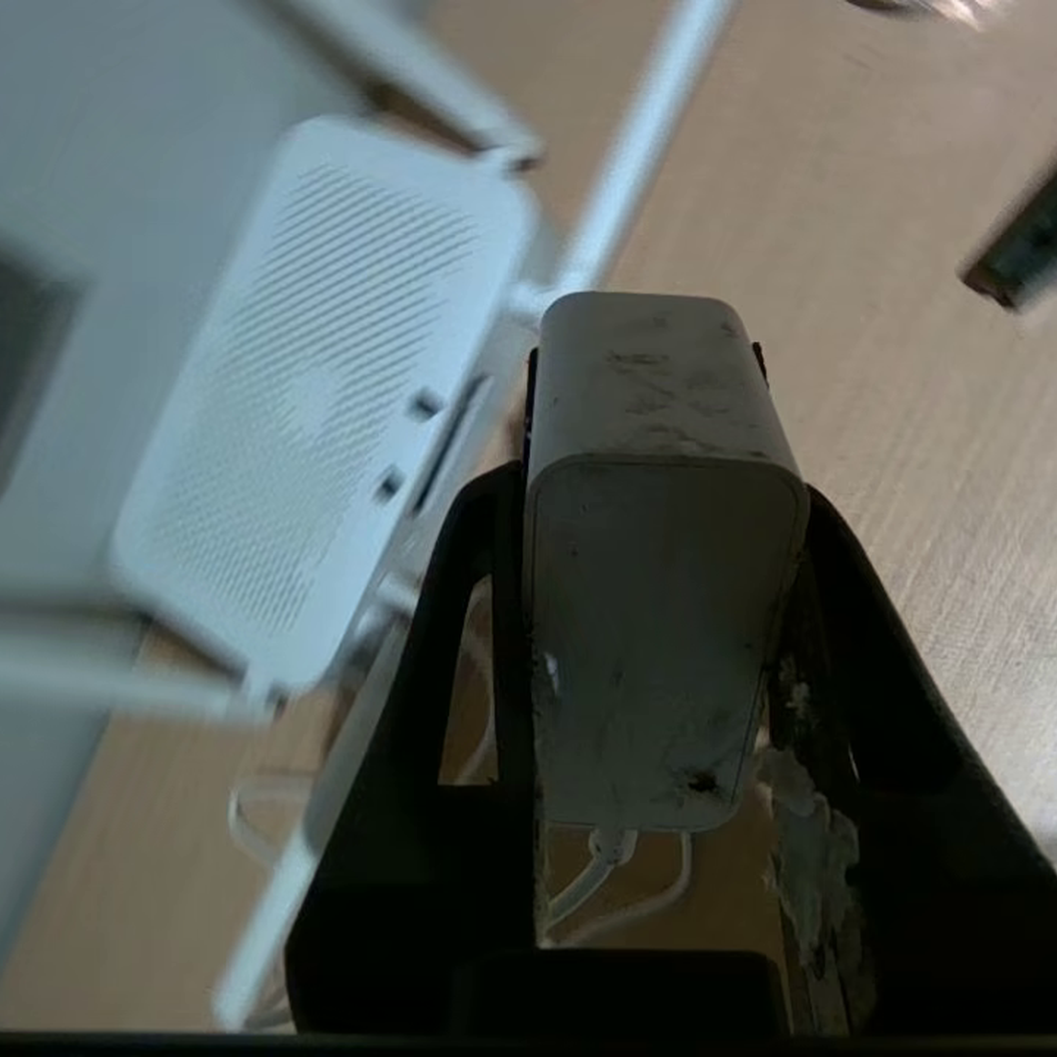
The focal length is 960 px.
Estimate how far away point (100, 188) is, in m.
0.334
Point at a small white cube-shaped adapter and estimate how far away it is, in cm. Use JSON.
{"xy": [668, 496], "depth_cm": 9.3}
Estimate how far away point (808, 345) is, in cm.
31.6
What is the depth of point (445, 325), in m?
0.335
